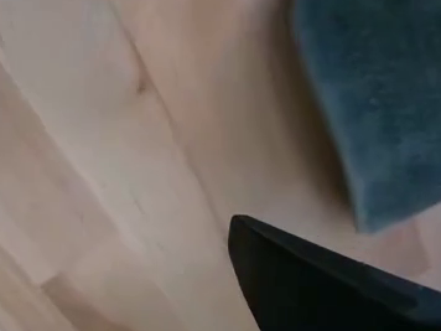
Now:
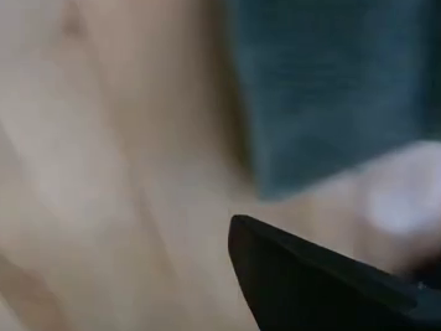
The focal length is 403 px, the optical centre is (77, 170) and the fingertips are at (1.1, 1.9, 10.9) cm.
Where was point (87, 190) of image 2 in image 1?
[171, 235]
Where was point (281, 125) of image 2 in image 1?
[376, 157]
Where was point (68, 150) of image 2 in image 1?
[148, 197]
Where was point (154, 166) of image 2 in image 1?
[239, 206]
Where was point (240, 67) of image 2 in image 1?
[324, 102]
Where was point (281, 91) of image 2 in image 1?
[372, 121]
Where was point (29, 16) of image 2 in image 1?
[101, 83]
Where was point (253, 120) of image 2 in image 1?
[344, 155]
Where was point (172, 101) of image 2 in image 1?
[251, 141]
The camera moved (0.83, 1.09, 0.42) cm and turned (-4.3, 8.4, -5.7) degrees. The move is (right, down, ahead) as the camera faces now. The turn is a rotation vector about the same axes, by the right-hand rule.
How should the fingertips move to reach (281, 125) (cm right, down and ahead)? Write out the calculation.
Match in image 1: (376, 157)
Lens distortion: small
With the camera's turn undone = (376, 157) rotated by (4.3, -8.4, 5.7) degrees = (295, 154)
Shift in y = 154 - 125 = 29 px
Pixels from centre = 154 - 170 = -16 px
Depth = (focal length * move down - pixels from centre * move ahead) / shift = (403 * 1.09 - (-16) * 0.42) / 29 = (439.27 - (-6.72)) / 29 = 445.99 / 29 = 15.4 cm
Right of the camera = (x - centre x) * depth / focal length = (281 - 77) * 15.4 / 403 = 7.8 cm
Down from the camera = (y - centre y) * depth / focal length = (125 - 170) * 15.4 / 403 = -1.7 cm
From the fingertips = (right, down, depth) - fingertips = (7.8, -1.7, 15.4) - (1.1, 1.9, 10.9) = (6.7, -3.6, 4.5) cm
Between the fingers? no
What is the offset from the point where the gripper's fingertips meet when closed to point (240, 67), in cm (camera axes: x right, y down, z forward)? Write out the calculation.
Match in image 1: (324, 102)
Lens distortion: small
With the camera's turn undone = (324, 102) rotated by (4.3, -8.4, 5.7) degrees = (258, 97)
Shift in y = 97 - 67 = 30 px
Pixels from centre = 97 - 170 = -73 px
Depth = (focal length * move down - pixels from centre * move ahead) / shift = (403 * 1.09 - (-73) * 0.42) / 30 = (439.27 - (-30.66)) / 30 = 469.93 / 30 = 15.7 cm
Right of the camera = (x - centre x) * depth / focal length = (240 - 77) * 15.7 / 403 = 6.4 cm
Down from the camera = (y - centre y) * depth / focal length = (67 - 170) * 15.7 / 403 = -4.0 cm
From the fingertips = (right, down, depth) - fingertips = (6.4, -4.0, 15.7) - (1.1, 1.9, 10.9) = (5.3, -5.9, 4.8) cm
Between the fingers? no
